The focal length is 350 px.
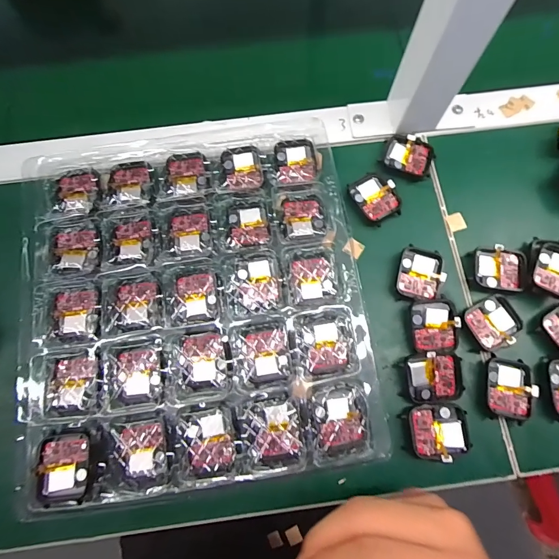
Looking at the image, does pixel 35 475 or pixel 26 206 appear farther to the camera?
pixel 26 206

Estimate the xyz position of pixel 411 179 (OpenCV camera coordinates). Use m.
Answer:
(0.121, -0.092, 0.319)

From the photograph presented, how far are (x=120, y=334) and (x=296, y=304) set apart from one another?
0.455ft

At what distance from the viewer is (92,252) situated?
0.954ft

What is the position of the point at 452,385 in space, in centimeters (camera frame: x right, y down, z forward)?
(13.3, 8.1, 26.8)

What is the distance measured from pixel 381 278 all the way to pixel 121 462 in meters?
0.245

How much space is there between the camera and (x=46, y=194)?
296mm

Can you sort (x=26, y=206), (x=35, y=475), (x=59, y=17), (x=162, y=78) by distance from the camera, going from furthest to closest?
1. (x=59, y=17)
2. (x=162, y=78)
3. (x=26, y=206)
4. (x=35, y=475)

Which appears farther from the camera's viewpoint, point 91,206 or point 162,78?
point 162,78

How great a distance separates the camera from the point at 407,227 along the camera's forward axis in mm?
311

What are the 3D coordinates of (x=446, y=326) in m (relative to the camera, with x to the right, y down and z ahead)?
(0.133, 0.038, 0.277)

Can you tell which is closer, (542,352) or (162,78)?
(542,352)

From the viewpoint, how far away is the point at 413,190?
0.318m

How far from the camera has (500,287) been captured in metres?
0.288

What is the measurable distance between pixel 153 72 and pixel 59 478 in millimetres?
591

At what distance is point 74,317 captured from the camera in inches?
10.80

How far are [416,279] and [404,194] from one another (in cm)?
8.3

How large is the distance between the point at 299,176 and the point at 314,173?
0.014 metres

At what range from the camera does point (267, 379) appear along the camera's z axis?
26.6cm

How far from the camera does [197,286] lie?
0.928 feet

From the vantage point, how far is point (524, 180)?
1.085 ft

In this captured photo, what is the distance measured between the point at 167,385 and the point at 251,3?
0.758m

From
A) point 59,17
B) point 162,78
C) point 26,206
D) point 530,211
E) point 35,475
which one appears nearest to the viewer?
point 35,475
